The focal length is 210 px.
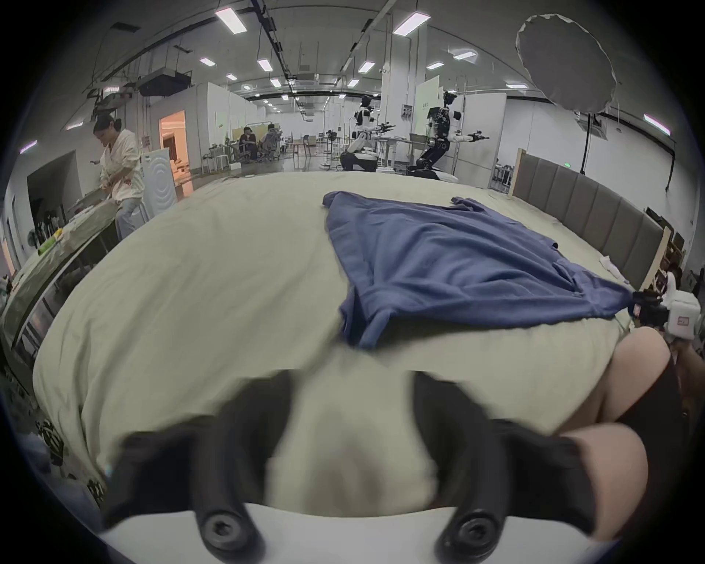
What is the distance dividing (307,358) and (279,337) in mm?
33

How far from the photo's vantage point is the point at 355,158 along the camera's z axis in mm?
3503

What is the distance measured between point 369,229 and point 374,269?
111 mm

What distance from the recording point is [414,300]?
7.71 inches

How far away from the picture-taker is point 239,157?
5.128 meters

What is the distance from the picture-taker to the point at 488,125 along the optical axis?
78.90 inches

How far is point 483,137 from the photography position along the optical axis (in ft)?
6.434

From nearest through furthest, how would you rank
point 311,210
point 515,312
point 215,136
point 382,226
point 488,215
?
point 515,312 → point 382,226 → point 311,210 → point 488,215 → point 215,136

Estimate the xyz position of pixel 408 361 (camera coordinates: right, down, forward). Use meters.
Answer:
(0.046, 0.064, 0.160)

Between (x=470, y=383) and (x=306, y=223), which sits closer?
(x=470, y=383)

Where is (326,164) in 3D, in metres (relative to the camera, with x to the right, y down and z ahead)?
(-0.555, -2.507, 3.929)

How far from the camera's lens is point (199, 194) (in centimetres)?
65.0

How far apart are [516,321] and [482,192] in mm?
1092

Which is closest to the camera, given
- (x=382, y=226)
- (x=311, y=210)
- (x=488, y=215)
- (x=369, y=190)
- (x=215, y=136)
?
(x=382, y=226)

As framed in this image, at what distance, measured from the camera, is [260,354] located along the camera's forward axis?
15.3cm

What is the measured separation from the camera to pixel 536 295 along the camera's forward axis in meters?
0.229

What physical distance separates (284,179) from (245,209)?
1.365 feet

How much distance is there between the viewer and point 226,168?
4.639m

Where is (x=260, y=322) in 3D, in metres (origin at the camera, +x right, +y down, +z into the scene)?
(-0.085, 0.037, 0.180)

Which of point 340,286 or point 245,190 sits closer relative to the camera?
point 340,286

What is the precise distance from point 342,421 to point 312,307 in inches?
4.40

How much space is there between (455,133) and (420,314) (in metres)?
2.912

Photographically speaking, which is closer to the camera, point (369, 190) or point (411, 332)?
point (411, 332)
